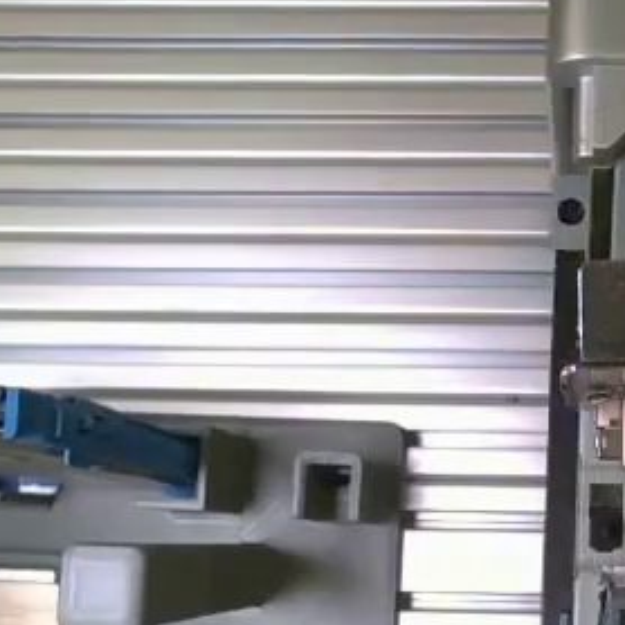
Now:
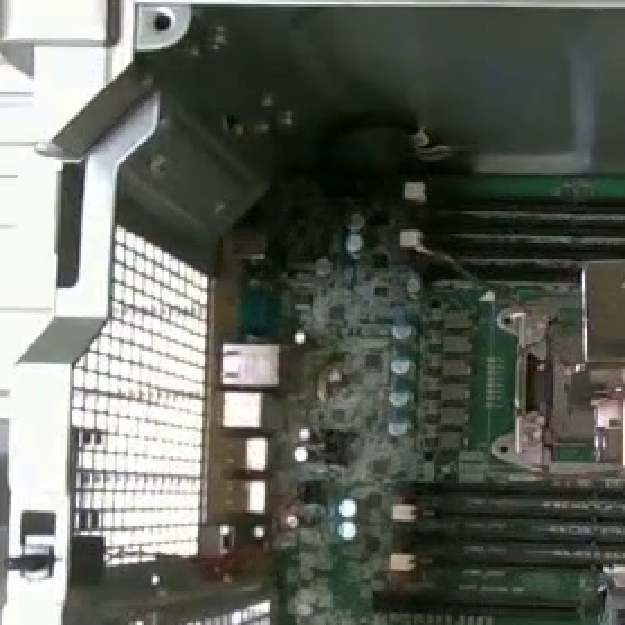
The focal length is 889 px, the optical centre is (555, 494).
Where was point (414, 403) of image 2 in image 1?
out of view
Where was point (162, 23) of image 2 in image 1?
out of view
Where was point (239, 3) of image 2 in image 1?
out of view
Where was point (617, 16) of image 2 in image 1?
out of view
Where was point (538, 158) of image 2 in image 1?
out of view
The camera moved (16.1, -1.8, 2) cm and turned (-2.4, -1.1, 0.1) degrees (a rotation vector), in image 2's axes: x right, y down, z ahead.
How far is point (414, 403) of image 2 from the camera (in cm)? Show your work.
Same point in image 1: out of view, so can't triangulate
Estimated depth: about 38.5 cm
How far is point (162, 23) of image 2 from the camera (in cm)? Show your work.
Same point in image 1: out of view, so can't triangulate
Estimated depth: about 24.1 cm
